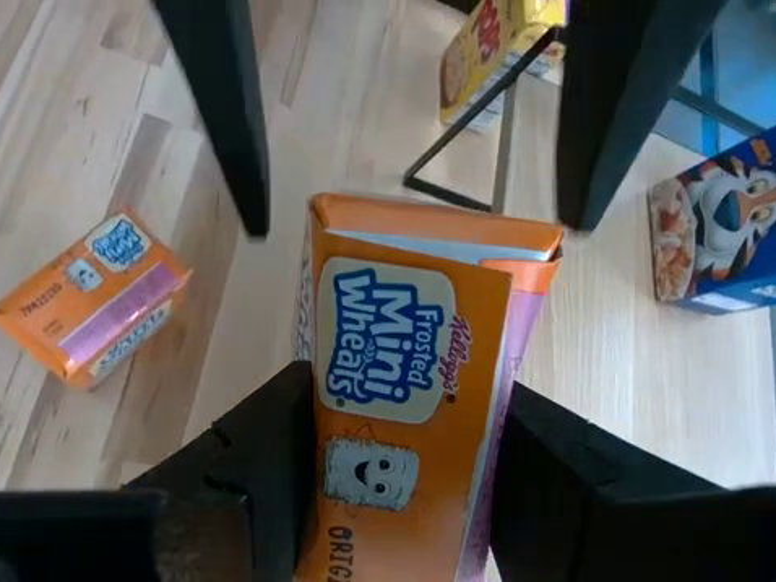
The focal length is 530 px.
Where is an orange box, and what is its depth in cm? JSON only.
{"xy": [93, 304], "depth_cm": 21.5}
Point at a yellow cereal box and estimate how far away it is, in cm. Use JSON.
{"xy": [508, 23], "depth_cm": 37.8}
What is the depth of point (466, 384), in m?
0.076
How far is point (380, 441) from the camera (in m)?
0.078
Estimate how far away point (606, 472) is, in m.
0.061
